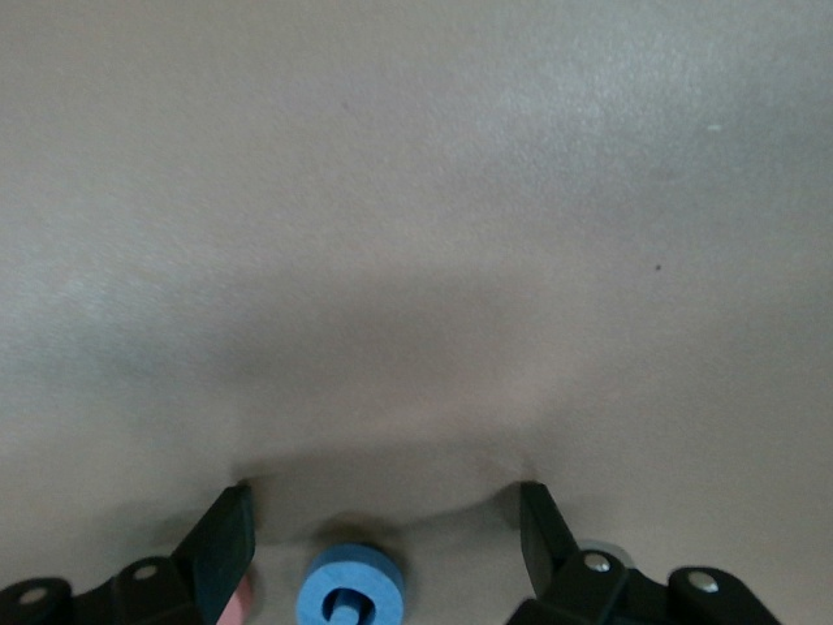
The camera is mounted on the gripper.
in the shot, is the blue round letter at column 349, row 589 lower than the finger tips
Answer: yes
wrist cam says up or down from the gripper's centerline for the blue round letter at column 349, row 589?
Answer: down
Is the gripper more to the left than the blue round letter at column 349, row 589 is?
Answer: no
